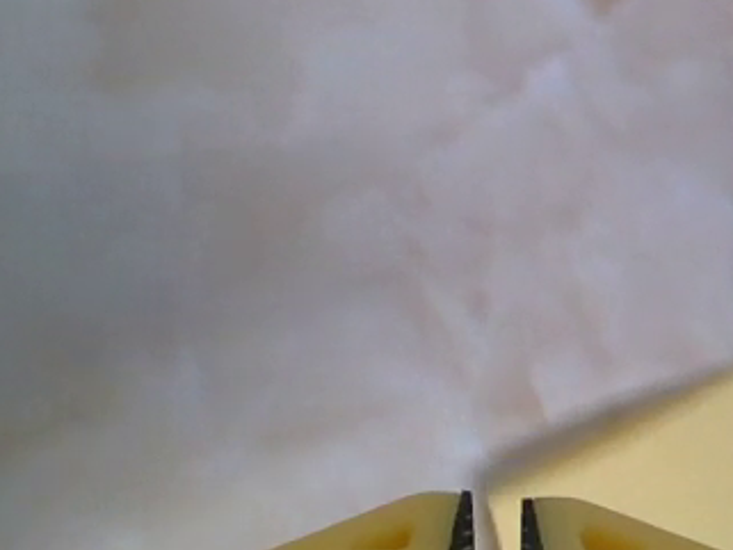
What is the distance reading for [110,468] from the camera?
0.126m

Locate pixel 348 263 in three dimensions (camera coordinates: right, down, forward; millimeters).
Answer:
(-2, -2, 141)

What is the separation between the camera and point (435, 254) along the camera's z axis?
147 millimetres

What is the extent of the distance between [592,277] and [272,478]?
0.066 meters

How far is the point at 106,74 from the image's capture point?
12.8cm

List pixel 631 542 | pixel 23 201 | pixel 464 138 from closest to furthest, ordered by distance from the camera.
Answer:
pixel 631 542
pixel 23 201
pixel 464 138

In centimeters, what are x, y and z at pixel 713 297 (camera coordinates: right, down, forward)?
(6.9, 0.5, 17.3)

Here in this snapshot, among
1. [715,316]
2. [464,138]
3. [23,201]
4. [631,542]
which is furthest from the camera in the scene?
[715,316]

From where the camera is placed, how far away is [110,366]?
0.127 meters

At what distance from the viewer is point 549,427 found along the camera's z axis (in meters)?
0.155

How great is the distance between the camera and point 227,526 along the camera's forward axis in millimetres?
132

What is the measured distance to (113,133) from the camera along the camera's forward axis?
0.128m

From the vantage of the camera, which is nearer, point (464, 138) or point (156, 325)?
point (156, 325)

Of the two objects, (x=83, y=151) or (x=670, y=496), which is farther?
(x=670, y=496)

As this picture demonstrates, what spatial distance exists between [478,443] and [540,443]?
1.2cm

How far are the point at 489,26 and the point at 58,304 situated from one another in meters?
0.083

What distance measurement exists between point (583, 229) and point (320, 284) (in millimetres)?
51

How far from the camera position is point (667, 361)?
167mm

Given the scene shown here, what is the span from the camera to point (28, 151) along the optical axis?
12.4cm

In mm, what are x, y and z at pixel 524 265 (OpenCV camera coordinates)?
(27, -2, 154)

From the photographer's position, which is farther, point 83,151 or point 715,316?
point 715,316

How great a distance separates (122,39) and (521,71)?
6.7 cm

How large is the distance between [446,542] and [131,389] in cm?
6.2
